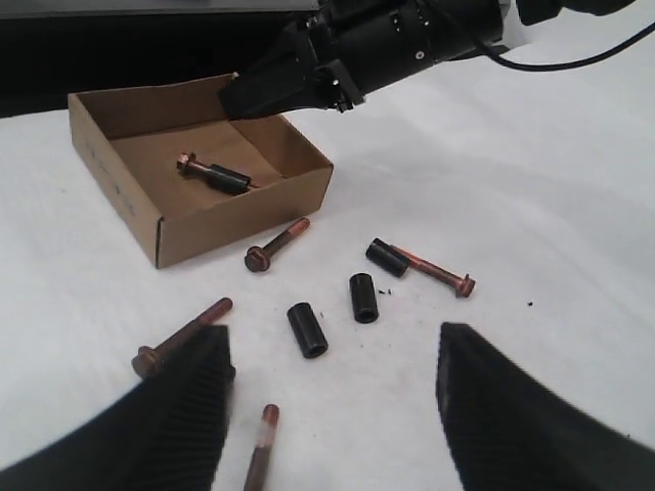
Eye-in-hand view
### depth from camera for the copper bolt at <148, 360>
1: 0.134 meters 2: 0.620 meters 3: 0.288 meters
3

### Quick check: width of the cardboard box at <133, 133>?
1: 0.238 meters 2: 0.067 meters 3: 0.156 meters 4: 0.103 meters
3

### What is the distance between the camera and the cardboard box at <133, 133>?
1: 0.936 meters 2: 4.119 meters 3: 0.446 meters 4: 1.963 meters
3

